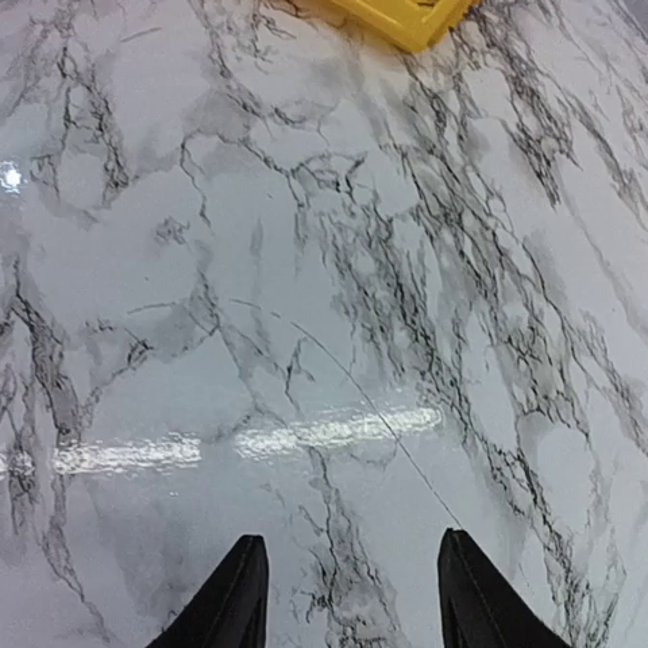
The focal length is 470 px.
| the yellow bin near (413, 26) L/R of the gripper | Right |
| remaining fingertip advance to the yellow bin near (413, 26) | 242 mm |
